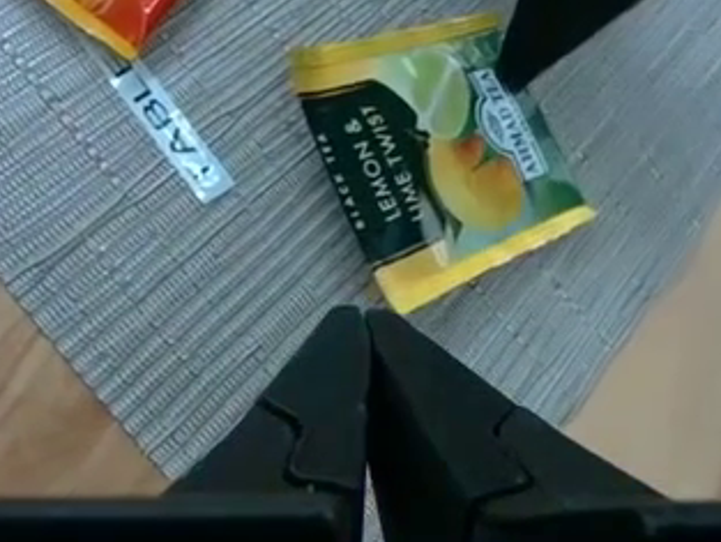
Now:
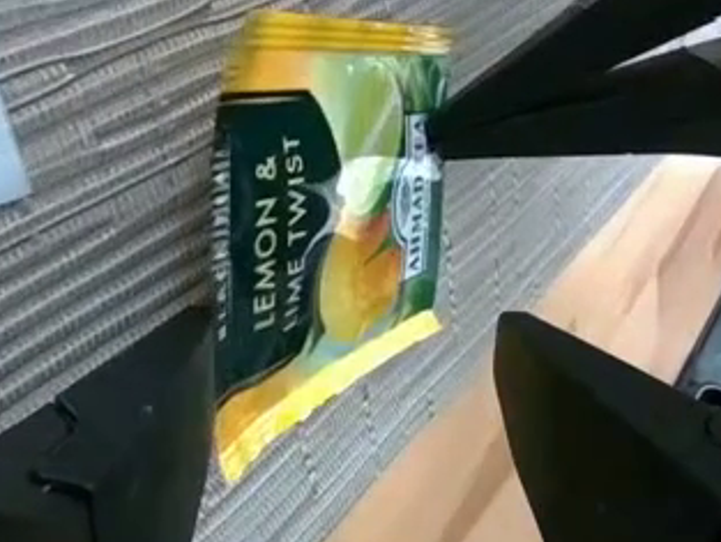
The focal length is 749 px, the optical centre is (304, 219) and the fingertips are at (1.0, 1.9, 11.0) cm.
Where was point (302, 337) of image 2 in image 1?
[439, 226]
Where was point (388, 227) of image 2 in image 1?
[484, 144]
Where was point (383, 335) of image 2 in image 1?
[537, 225]
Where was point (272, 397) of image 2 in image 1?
[427, 269]
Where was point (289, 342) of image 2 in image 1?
[424, 228]
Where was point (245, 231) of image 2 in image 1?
[352, 164]
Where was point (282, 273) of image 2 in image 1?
[393, 184]
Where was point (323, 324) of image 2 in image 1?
[457, 217]
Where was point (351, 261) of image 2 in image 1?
[457, 170]
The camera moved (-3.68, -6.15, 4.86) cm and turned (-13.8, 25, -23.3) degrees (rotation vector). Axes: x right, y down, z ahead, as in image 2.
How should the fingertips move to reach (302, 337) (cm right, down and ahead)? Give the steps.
In image 1: (439, 226)
Lens distortion: small
Corrected for the turn = (439, 226) rotated by (13.8, -25, 23.3) degrees = (137, 30)
Shift in y = 30 − 337 = -307 px
Pixels from centre = 30 − 219 = -189 px
Depth = (focal length × move down − pixels from centre × move ahead) / shift = (749 × (-6.15) − (-189) × 4.86) / (-307) = (-4606.35 − (-918.54)) / (-307) = -3687.81 / (-307) = 12.0 cm
Right of the camera = (x − centre x) × depth / focal length = (302 − 304) × 12.0 / 749 = 0.0 cm
Down from the camera = (y − centre y) × depth / focal length = (337 − 219) × 12.0 / 749 = 1.9 cm
Offset = (right, down, depth) − fingertips = (0.0, 1.9, 12.0) − (1.0, 1.9, 11.0) = (-1.0, 0.0, 1.0) cm
Is that point where the fingertips would close? maybe
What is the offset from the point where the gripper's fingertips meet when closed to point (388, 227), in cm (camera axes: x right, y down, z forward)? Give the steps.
In image 1: (484, 144)
Lens distortion: small
Corrected for the turn = (484, 144) rotated by (13.8, -25, 23.3) degrees = (214, -27)
Shift in y = -27 − 227 = -254 px
Pixels from centre = -27 − 219 = -246 px
Depth = (focal length × move down − pixels from centre × move ahead) / shift = (749 × (-6.15) − (-246) × 4.86) / (-254) = (-4606.35 − (-1195.56)) / (-254) = -3410.79 / (-254) = 13.4 cm
Right of the camera = (x − centre x) × depth / focal length = (388 − 304) × 13.4 / 749 = 1.5 cm
Down from the camera = (y − centre y) × depth / focal length = (227 − 219) × 13.4 / 749 = 0.1 cm
Offset = (right, down, depth) − fingertips = (1.5, 0.1, 13.4) − (1.0, 1.9, 11.0) = (0.5, -1.8, 2.4) cm
Is that point where the fingertips would close? no
